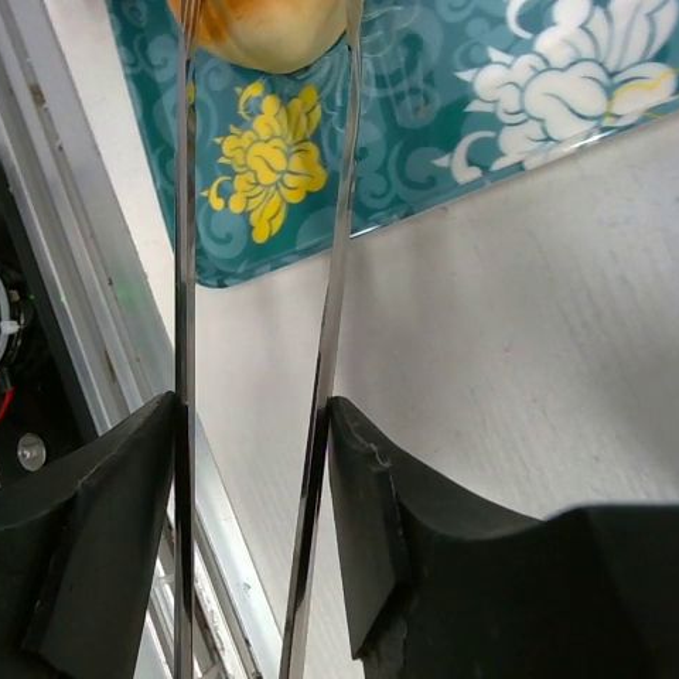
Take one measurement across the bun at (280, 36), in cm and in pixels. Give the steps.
True span ≈ 5.4 cm
Edge pixels: (197, 36), (338, 36)
Apparent span = 338 − 197 = 141 px
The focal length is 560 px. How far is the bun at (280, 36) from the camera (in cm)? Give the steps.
Depth = focal length × true span / apparent span = 560 × 5.4 / 141 = 21.4 cm
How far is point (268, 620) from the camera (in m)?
0.251
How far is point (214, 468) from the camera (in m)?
0.263
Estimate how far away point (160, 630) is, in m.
0.274
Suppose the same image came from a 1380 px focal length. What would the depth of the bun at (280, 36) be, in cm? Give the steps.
Depth = focal length × true span / apparent span = 1380 × 5.4 / 141 = 52.9 cm
